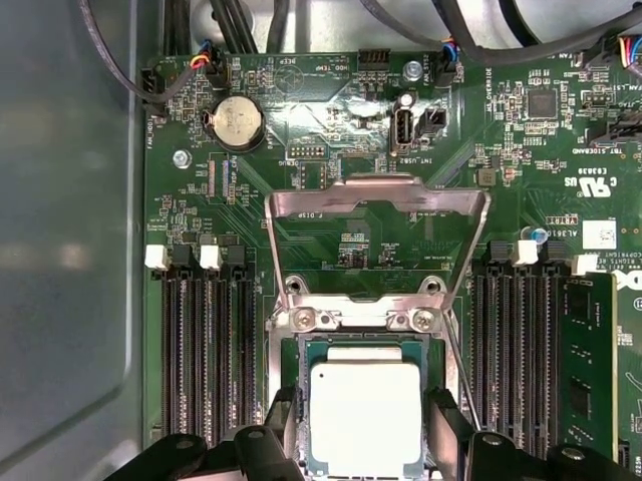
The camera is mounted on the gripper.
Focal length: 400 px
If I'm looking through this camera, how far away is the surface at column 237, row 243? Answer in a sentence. The camera is 16.2 cm from the surface at column 237, row 243.
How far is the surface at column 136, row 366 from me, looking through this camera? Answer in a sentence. It's about 15.9 cm away.
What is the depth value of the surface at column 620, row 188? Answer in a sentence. The depth is 15.7 cm.
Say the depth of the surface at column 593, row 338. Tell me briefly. 13.3 cm, roughly.
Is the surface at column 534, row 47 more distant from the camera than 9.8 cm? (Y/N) Y
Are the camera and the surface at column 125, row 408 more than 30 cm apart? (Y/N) N
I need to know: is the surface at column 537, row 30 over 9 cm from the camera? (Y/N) Y
